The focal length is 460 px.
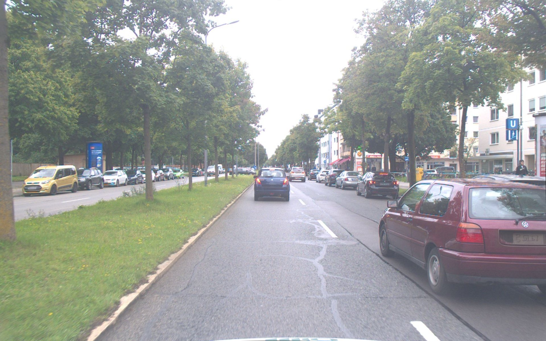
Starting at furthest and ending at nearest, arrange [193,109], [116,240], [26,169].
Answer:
[26,169], [193,109], [116,240]

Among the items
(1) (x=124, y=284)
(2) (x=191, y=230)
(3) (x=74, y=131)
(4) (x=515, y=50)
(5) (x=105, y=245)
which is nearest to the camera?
(1) (x=124, y=284)

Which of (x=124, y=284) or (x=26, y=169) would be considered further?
(x=26, y=169)

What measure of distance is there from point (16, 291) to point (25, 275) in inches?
30.9

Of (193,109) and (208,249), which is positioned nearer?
(208,249)

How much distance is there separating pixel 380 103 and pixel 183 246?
19.0 m

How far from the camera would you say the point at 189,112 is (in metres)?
16.6

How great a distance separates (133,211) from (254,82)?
22478 millimetres

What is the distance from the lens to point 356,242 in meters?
9.65

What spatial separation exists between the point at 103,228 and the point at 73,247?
2.41 meters

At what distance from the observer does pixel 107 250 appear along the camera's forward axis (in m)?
7.10

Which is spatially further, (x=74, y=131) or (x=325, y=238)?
(x=74, y=131)

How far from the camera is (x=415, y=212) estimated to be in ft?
22.8

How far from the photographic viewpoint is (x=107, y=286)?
5111 mm

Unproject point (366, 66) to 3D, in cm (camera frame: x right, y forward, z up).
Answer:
(490, 2530, 532)

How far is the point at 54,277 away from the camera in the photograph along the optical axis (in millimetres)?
5585

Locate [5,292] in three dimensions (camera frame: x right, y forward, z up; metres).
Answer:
(-2.89, 4.87, -1.26)

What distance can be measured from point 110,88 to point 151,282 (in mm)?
11419

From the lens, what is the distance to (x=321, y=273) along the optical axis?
6.70 m

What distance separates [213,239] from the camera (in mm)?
9669

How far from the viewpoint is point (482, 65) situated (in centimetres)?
1766

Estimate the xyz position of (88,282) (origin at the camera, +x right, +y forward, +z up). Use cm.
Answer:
(-217, 527, -126)

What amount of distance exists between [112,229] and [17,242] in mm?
2830
